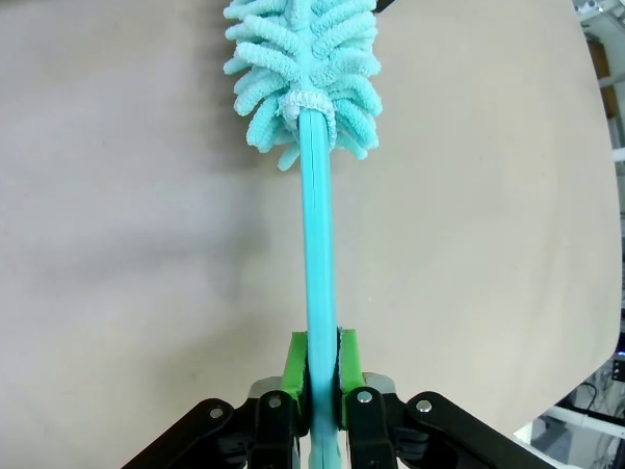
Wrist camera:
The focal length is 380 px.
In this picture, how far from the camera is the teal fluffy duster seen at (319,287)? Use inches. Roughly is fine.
The camera is 5 in from the teal fluffy duster seen at (319,287).
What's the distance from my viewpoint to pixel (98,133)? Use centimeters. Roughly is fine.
Estimated at 18 cm.
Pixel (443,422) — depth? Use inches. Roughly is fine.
4 in.
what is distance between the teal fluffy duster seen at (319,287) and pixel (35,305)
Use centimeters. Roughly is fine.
Close to 16 cm.
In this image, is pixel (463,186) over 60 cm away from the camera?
nope
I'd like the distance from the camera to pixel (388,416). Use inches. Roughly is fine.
4 in.
